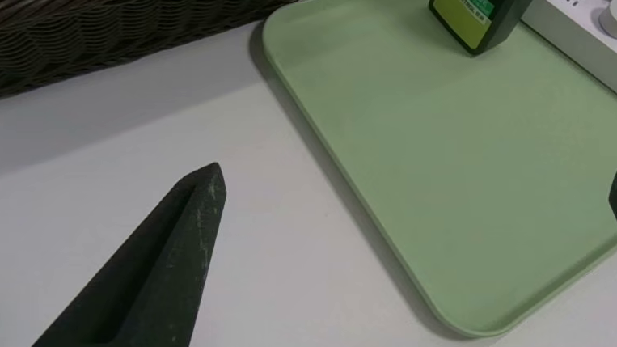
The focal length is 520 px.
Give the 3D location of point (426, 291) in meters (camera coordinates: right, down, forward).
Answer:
(0.070, 0.069, 0.297)

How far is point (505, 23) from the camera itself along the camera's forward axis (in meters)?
0.368

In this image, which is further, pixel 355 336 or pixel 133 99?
pixel 133 99

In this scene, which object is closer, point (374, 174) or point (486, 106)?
point (374, 174)

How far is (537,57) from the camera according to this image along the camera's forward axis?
41.2 cm

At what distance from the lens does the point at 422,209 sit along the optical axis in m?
0.334

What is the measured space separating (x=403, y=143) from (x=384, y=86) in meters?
0.048

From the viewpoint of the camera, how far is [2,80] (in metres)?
0.320

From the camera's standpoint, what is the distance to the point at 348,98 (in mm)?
368

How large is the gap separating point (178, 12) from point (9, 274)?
0.568ft

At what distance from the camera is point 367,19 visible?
0.405 m

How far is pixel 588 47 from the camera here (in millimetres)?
397

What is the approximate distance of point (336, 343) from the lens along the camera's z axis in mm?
290

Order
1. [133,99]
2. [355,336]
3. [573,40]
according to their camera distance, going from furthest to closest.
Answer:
[573,40] → [133,99] → [355,336]

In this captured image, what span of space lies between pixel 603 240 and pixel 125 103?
0.332 meters

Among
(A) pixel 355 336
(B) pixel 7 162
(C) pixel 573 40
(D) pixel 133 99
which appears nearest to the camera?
(A) pixel 355 336

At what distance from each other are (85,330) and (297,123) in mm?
285

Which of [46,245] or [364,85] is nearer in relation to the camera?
[46,245]

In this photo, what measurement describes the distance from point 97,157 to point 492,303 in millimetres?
255

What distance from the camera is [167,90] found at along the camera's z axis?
357 mm

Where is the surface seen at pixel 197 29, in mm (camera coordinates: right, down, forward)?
(-72, -95, 364)

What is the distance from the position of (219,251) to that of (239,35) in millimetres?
163

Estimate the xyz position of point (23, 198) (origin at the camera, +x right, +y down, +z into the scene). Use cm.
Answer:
(-15.7, 1.4, 31.2)
